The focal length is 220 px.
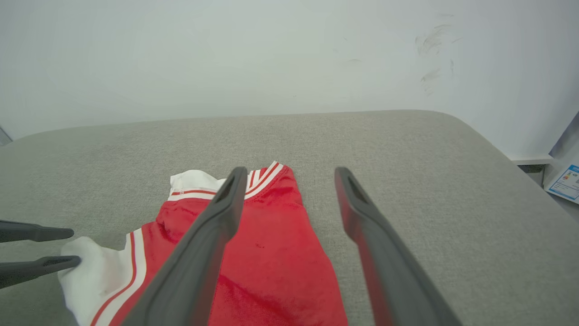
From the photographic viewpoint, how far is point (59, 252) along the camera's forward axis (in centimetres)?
23.9

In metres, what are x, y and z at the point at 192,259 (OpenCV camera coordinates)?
(-0.028, 0.029, 0.064)

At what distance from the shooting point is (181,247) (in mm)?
67

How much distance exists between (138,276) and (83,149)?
1.195 ft

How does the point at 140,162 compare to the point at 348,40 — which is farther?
the point at 348,40

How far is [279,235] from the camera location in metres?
0.221

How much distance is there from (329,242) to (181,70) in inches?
23.61

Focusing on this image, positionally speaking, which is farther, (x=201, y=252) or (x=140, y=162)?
(x=140, y=162)

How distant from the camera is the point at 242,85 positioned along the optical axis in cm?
61.9

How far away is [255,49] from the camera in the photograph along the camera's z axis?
0.562m

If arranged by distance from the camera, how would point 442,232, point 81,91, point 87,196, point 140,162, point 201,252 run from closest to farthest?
point 201,252, point 442,232, point 87,196, point 140,162, point 81,91

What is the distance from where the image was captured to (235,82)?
0.615m

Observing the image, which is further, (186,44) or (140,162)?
(186,44)

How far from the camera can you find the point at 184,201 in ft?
0.783

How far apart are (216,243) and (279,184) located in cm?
20.2

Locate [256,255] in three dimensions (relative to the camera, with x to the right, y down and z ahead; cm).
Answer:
(-2.9, 8.8, 20.4)

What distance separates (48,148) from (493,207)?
0.789 m

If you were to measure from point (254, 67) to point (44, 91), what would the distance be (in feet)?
2.204

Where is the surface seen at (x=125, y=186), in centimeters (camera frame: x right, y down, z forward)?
(-23.8, 3.8, 31.6)

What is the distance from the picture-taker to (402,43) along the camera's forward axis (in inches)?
21.34

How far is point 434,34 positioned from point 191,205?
2.148 feet

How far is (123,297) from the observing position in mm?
180

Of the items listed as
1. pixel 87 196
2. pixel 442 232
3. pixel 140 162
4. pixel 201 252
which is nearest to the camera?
pixel 201 252
